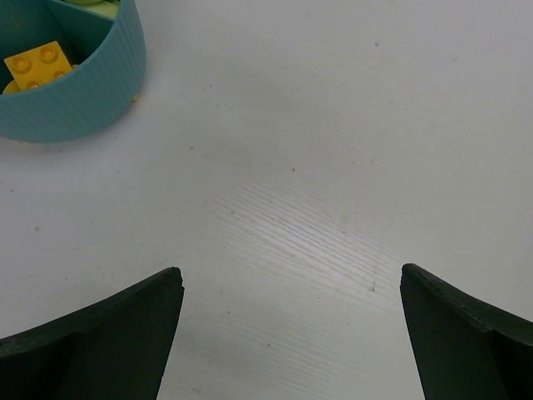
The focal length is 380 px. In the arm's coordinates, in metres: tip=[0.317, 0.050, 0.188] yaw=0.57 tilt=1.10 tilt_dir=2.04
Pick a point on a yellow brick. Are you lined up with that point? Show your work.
Yellow brick: at (44, 64)
Spot straight below the gripper: (259, 291)
Gap right in the picture ≈ -0.139 m
Gap up in the picture ≈ 0.132 m
Picture right, in the arm's axes = (cos(yaw), sin(yaw)) = (cos(0.57), sin(0.57)) = (0.842, 0.540)
Picture up, in the arm's axes = (-sin(yaw), cos(yaw)) = (-0.540, 0.842)
Move = gap right × picture right + gap up × picture up = -0.139 × (0.842, 0.540) + 0.132 × (-0.540, 0.842) = (-0.188, 0.036) m
Goal = tip + move = (0.317, 0.050) + (-0.188, 0.036) = (0.129, 0.086) m
Distance to move = √((-0.188)² + 0.036²) = 0.191 m
Lined up (within 0.02 m)? 0.191 ≥ 0.02, so no
